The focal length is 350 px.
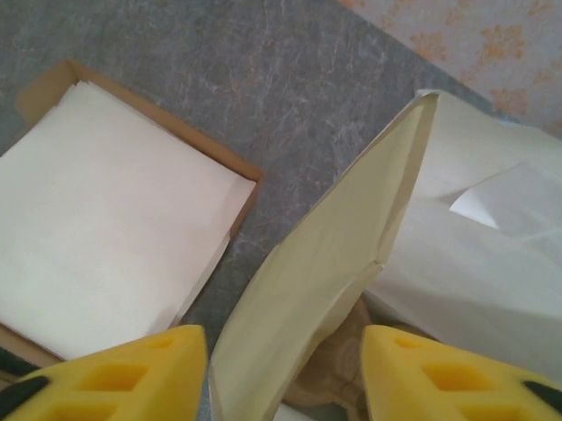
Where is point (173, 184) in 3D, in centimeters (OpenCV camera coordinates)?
(-9.8, -2.3, 31.8)

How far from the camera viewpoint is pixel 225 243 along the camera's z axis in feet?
1.01

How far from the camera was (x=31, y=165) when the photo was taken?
30.0 centimetres

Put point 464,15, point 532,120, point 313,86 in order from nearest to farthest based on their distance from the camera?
point 313,86, point 464,15, point 532,120

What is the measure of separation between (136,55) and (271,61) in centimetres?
15.3

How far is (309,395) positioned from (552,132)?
20.10 inches

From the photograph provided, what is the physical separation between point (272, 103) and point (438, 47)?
0.28 metres

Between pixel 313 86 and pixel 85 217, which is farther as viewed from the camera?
pixel 313 86

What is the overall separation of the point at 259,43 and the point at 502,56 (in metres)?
0.33

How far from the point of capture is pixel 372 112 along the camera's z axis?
0.43 m

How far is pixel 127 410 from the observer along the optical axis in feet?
0.18

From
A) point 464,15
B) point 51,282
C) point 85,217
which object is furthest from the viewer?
point 464,15

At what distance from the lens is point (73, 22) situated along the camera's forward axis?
0.39 m

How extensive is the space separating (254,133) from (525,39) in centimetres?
36.3

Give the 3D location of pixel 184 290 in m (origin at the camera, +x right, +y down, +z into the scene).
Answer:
(-0.079, 0.065, 0.290)

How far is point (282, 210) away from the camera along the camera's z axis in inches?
14.42

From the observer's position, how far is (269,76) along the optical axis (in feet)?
1.36

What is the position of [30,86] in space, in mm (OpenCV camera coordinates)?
(-213, -105, 295)

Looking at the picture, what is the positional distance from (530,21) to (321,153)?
30.4 centimetres

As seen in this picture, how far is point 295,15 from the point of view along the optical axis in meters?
0.45

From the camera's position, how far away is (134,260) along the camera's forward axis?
0.953 feet

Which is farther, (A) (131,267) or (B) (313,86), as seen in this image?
(B) (313,86)

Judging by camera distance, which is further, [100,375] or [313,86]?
[313,86]
